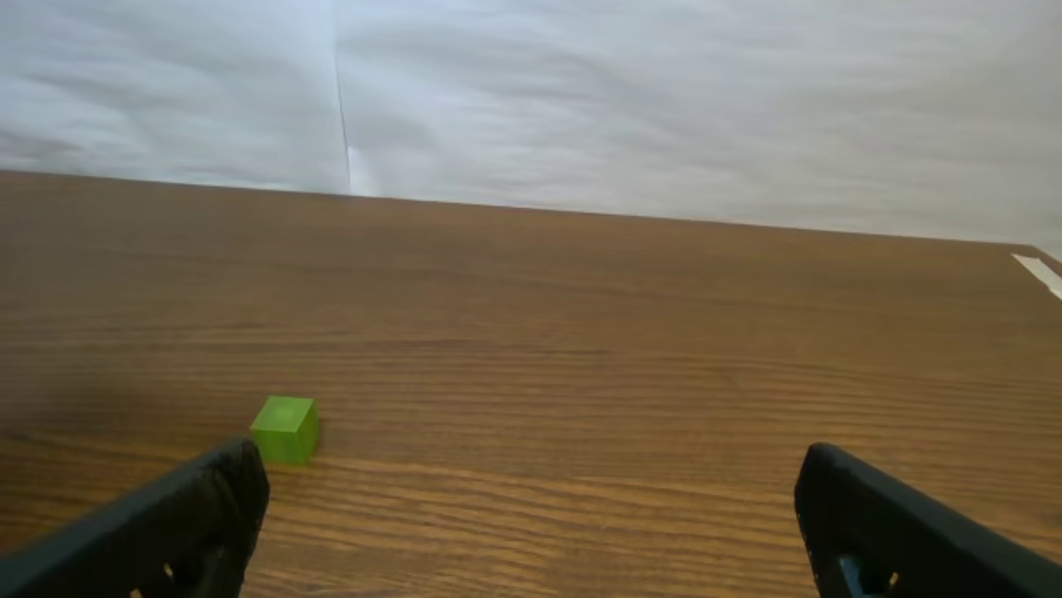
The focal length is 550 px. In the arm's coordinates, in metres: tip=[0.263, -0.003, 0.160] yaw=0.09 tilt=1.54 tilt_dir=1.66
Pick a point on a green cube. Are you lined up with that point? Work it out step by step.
Green cube: pixel (286, 422)
Where the gripper would land if it went straight down: below the image
Offset right in the image ≈ -0.133 m
Offset up in the image ≈ 0.157 m
Image right, in the arm's axes = (cos(yaw), sin(yaw)) = (cos(0.09), sin(0.09)) = (0.996, 0.090)
Image up, in the arm's axes = (-sin(yaw), cos(yaw)) = (-0.090, 0.996)
Move = offset right × image right + offset up × image up = -0.133 × (0.996, 0.090) + 0.157 × (-0.090, 0.996) = (-0.147, 0.144) m
Goal = tip + move = (0.263, -0.003) + (-0.147, 0.144) = (0.116, 0.141) m
Distance to move = √((-0.147)² + 0.144²) = 0.206 m
Lined up (within 0.02 m)? 0.206 ≥ 0.02, so no
